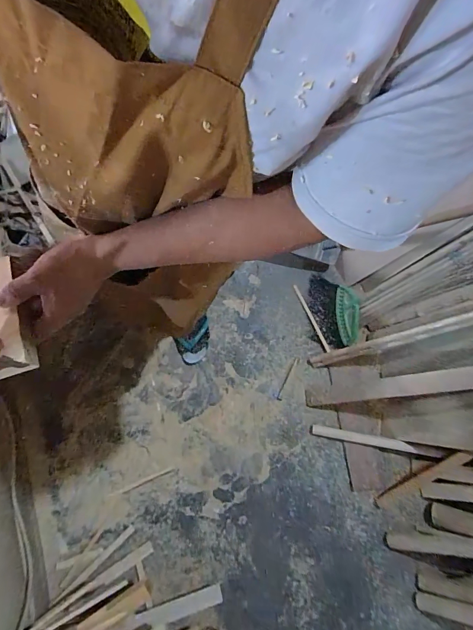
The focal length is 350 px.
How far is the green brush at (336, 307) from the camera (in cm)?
128.2
